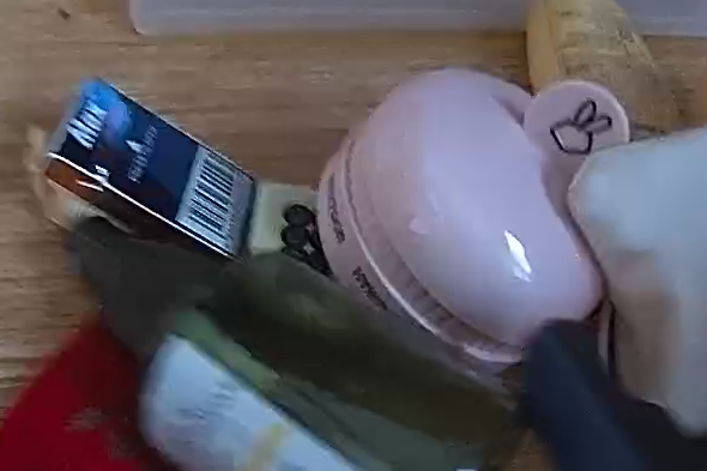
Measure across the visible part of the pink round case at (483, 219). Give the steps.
Physical span: about 5.1 cm
Endpoints: (318, 193), (578, 235)
Span in pixels = sqrt((578 - 318)^2 + (235 - 193)^2) = 263 px
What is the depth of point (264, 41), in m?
0.22
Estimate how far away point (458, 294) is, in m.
0.13
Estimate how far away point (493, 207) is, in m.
0.13
